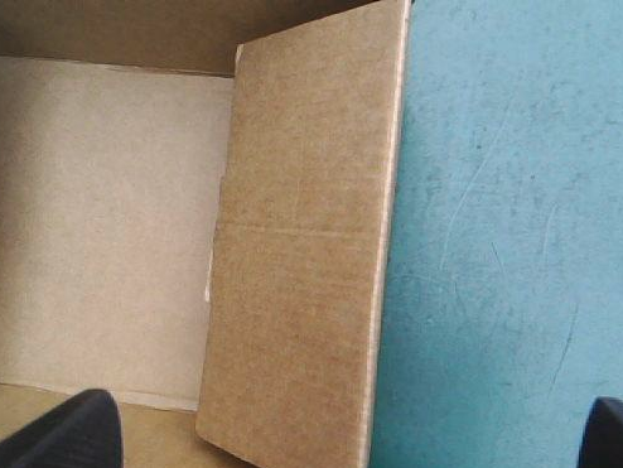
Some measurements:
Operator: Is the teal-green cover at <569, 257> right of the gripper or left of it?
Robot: Right
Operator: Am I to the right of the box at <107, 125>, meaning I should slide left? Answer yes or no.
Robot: Yes
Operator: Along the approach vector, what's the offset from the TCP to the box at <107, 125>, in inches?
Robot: Around 9.6 in
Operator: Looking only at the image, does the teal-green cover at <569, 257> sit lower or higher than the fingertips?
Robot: Higher
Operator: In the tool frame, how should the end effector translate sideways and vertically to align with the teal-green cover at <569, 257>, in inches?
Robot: Right: 4.3 in, down: 1.2 in
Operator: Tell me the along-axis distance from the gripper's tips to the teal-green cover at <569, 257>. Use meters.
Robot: Around 0.192 m
